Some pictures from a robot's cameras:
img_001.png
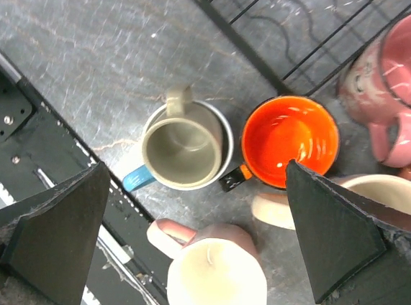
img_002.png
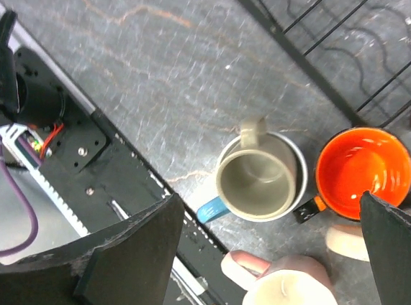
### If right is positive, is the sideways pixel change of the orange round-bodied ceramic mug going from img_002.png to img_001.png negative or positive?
Negative.

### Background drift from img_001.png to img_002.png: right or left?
Right.

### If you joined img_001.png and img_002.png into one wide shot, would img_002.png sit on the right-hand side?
No.

